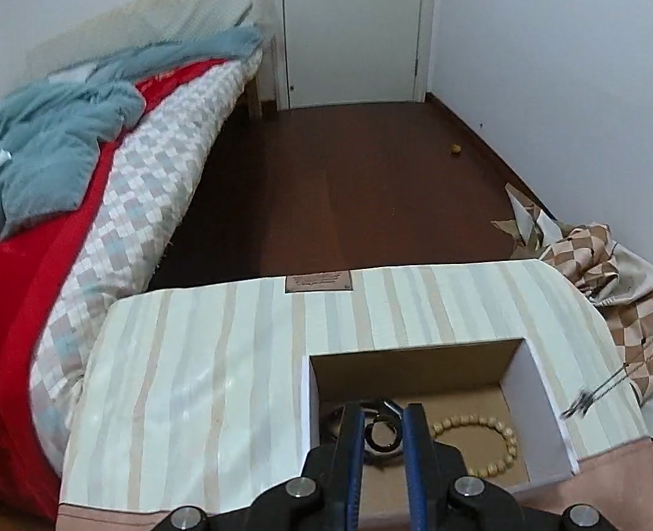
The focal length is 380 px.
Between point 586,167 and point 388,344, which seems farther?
point 586,167

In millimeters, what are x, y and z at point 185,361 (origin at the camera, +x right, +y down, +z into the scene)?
(-143, 90, 345)

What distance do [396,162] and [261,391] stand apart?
1405mm

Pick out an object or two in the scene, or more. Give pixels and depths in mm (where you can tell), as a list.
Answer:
- striped cloth (195,390): 321 mm
- bed (42,244)
- dark metal bangle (382,442)
- wooden bead bracelet (503,430)
- open cardboard box (415,369): 277 mm
- chain (622,366)

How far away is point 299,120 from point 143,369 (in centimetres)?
189.6

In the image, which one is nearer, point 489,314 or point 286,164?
point 489,314

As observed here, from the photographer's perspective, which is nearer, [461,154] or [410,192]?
[410,192]

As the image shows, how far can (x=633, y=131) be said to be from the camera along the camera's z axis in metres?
0.673

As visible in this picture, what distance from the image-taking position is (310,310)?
0.382 m

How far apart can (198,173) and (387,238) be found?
64.7 centimetres

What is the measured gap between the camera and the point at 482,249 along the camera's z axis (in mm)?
1119

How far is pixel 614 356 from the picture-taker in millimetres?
312

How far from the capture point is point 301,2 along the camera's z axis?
1.713 metres

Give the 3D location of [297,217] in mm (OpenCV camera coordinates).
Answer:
(-100, -166, 1284)

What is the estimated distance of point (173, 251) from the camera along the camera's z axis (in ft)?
3.931

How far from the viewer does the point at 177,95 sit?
1014 mm

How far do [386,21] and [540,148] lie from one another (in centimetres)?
128.7

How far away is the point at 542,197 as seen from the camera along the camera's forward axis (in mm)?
1163
